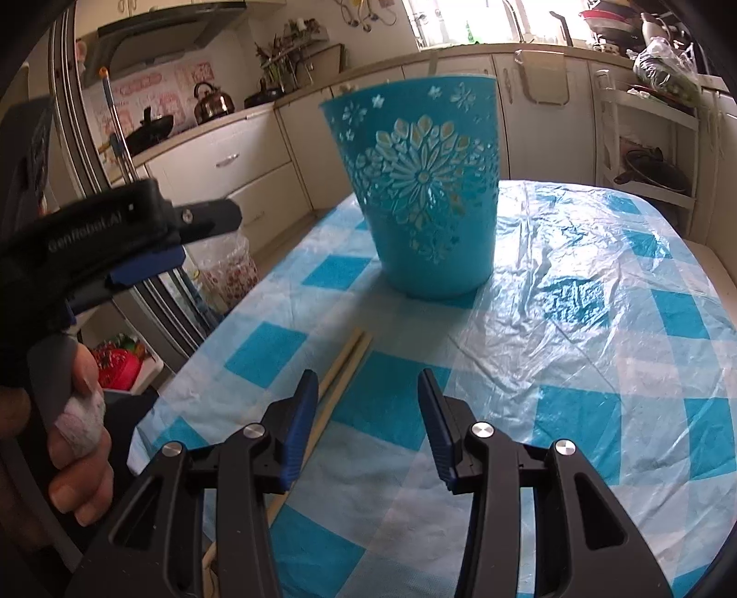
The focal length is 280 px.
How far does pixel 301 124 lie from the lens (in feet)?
3.940

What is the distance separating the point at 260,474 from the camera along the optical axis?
0.064m

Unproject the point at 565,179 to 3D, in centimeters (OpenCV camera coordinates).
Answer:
(75.9, -49.7, 81.1)

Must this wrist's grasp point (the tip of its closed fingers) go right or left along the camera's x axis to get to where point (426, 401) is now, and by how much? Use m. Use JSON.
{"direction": "right", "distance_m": 0.021}

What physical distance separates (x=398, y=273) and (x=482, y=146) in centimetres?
11.3

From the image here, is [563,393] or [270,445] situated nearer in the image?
[270,445]

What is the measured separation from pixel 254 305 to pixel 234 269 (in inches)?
30.01

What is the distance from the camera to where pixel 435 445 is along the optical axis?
8.6 centimetres

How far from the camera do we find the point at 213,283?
91.9cm

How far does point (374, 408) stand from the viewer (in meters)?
0.153

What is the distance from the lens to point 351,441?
5.48 inches

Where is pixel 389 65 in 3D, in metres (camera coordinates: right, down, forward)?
(0.086, -0.987, 0.829)

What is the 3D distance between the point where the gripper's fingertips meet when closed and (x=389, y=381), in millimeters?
39

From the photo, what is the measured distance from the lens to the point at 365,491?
0.116 m

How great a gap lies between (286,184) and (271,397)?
1.464m

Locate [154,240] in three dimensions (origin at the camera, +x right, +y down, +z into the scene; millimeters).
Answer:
(-71, -23, 72)

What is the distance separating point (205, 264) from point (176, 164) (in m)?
0.470

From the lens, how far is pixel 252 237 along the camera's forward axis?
1.282m

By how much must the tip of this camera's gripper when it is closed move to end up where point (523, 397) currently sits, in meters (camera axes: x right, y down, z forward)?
(0.083, 0.012, 0.003)

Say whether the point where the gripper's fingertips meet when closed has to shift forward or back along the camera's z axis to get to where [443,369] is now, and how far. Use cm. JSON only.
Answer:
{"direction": "forward", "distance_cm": 3.4}

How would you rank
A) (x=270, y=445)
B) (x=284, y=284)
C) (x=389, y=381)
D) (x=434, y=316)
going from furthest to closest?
(x=284, y=284) > (x=434, y=316) > (x=389, y=381) > (x=270, y=445)

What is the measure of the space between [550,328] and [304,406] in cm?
16.1

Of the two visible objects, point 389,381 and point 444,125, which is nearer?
point 444,125

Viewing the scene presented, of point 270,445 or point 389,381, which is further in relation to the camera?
point 389,381

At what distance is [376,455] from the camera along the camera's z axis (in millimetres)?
130

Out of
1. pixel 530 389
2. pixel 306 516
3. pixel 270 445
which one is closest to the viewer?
pixel 270 445

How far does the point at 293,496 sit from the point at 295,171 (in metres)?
1.603
